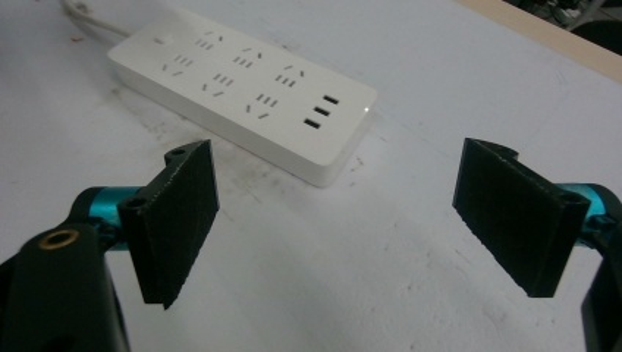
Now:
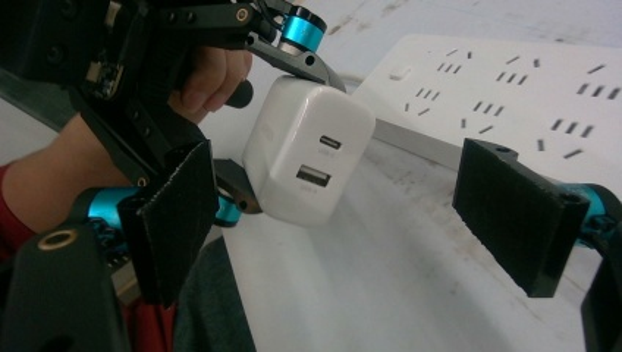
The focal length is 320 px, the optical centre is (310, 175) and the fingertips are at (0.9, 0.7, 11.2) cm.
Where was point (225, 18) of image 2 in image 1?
out of view
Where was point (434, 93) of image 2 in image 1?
[189, 61]
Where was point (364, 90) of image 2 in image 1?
[129, 45]
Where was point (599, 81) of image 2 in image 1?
[287, 76]
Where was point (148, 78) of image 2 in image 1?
out of view
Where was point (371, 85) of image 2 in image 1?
[136, 43]
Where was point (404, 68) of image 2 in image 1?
[167, 35]
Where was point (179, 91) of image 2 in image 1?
out of view
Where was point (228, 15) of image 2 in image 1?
out of view
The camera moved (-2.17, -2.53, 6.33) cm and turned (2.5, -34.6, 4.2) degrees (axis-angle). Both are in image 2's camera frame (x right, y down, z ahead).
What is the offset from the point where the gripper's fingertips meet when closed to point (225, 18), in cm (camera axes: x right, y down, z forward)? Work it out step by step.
Match in image 1: out of view, so can't triangulate
Estimated depth ≈ 12.9 cm
Right of the camera = (x - centre x) · depth / focal length = (225 - 310) · 12.9 / 320 = -3.4 cm
Down from the camera = (y - centre y) · depth / focal length = (18 - 175) · 12.9 / 320 = -6.3 cm
Offset = (right, down, depth) - fingertips = (-3.4, -6.3, 12.9) - (0.9, 0.7, 11.2) = (-4.3, -7.0, 1.7) cm
Between the fingers? no
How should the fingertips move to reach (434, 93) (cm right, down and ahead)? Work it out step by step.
Match in image 1: (189, 61)
Lens distortion: small
Without the rotation = (189, 61) rotated by (-2.5, 34.6, -4.2) degrees = (382, 83)
Disparity in x = 382 - 434 = -52 px
Pixels from centre = 382 - 310 = 72 px
Depth = (focal length · move right - pixels from centre · move ahead) / disparity = (320 · (-2.17) - 72 · 6.33) / (-52) = (-694.4 - 455.76) / (-52) = -1150.16 / (-52) = 22.1 cm
Right of the camera = (x - centre x) · depth / focal length = (434 - 310) · 22.1 / 320 = 8.6 cm
Down from the camera = (y - centre y) · depth / focal length = (93 - 175) · 22.1 / 320 = -5.7 cm
Offset = (right, down, depth) - fingertips = (8.6, -5.7, 22.1) - (0.9, 0.7, 11.2) = (7.7, -6.4, 10.9) cm
Between the fingers? no
